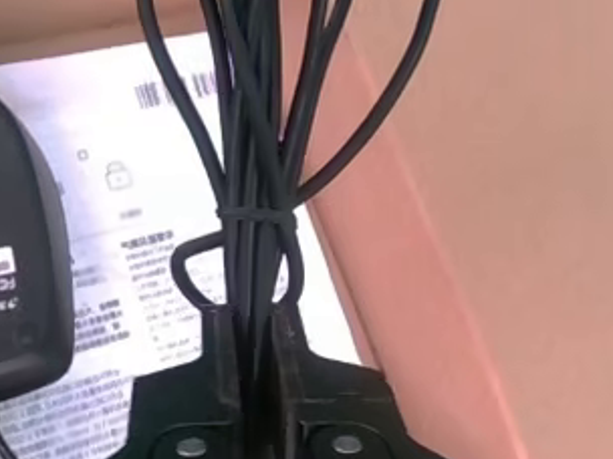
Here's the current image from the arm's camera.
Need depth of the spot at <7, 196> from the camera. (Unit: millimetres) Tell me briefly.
The spot at <7, 196> appears at a camera distance of 263 mm.
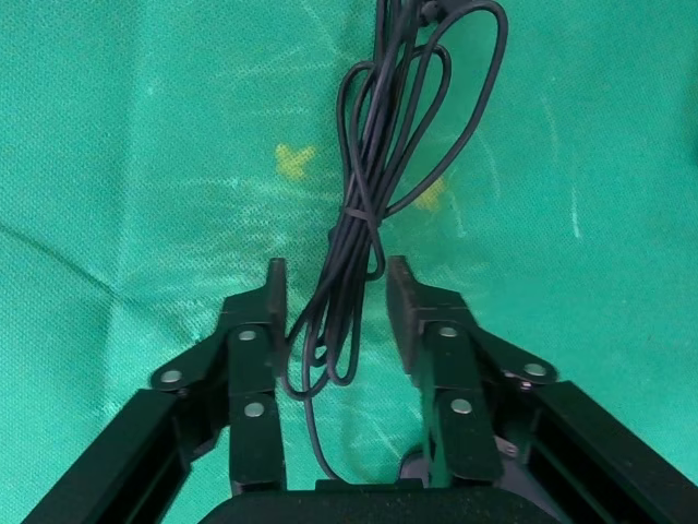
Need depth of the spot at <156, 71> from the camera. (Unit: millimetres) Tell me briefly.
The spot at <156, 71> appears at a camera distance of 152 mm.
